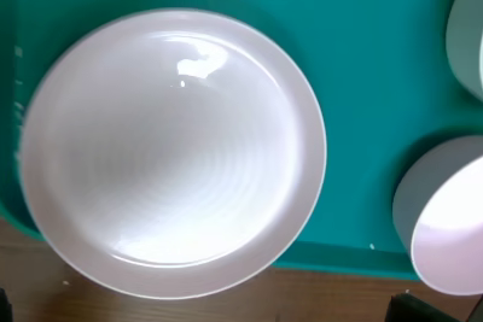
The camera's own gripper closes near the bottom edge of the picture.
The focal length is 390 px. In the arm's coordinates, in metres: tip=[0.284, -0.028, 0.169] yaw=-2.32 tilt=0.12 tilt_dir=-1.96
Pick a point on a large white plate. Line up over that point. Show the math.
Large white plate: pixel (173, 150)
Where the gripper would land: (169, 117)
Gap right in the picture ≈ 0.002 m
Gap up in the picture ≈ -0.023 m
Picture right, in the arm's axes = (cos(yaw), sin(yaw)) = (cos(-2.32), sin(-2.32)) = (-0.681, -0.732)
Picture up, in the arm's axes = (-sin(yaw), cos(yaw)) = (0.732, -0.681)
Move = gap right * picture right + gap up * picture up = 0.002 * (-0.681, -0.732) + (-0.023) * (0.732, -0.681) = (-0.018, 0.014) m
Goal = tip + move = (0.284, -0.028) + (-0.018, 0.014) = (0.266, -0.014) m
Length of the move = sqrt((-0.018)^2 + 0.014^2) = 0.023 m
Lined up to begin with (within 0.02 m)? 0.023 >= 0.02, so no
